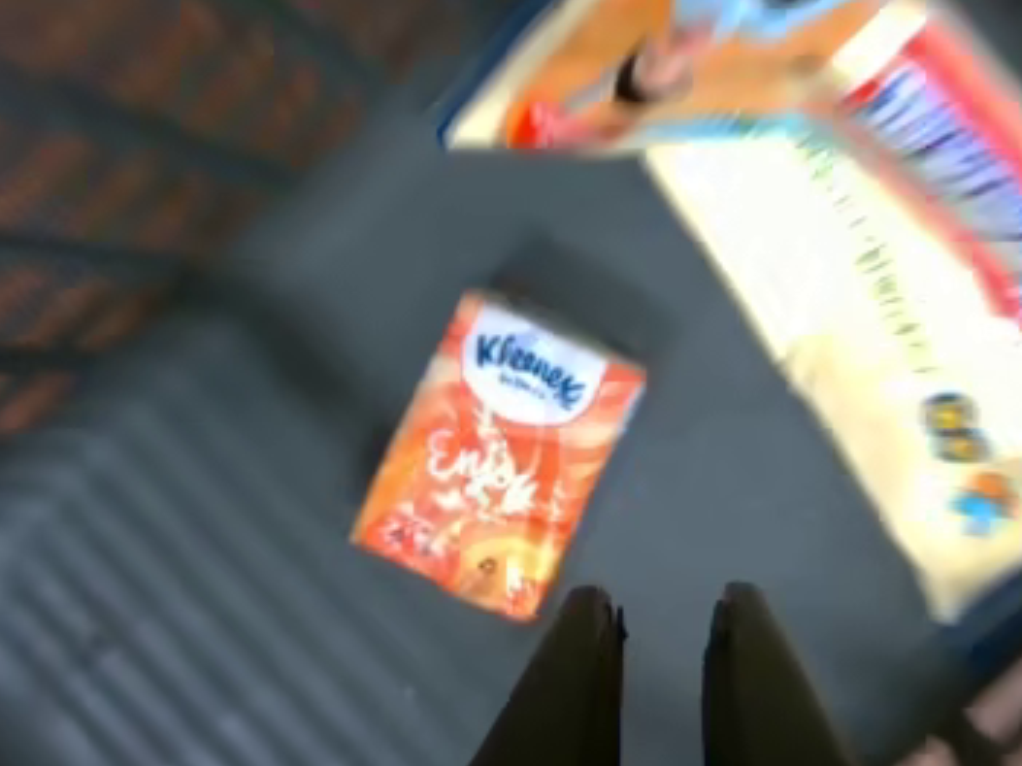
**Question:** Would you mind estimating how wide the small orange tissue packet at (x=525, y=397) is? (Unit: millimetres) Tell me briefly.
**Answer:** The width across the small orange tissue packet at (x=525, y=397) works out to 51 millimetres.

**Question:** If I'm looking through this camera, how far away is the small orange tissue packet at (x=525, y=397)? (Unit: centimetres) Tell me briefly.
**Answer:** Along the camera's viewing axis, the small orange tissue packet at (x=525, y=397) is 24.2 centimetres out.

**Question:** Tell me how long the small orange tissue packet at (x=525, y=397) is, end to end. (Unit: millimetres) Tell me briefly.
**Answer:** The longest visible dimension of the small orange tissue packet at (x=525, y=397) is 74 millimetres.

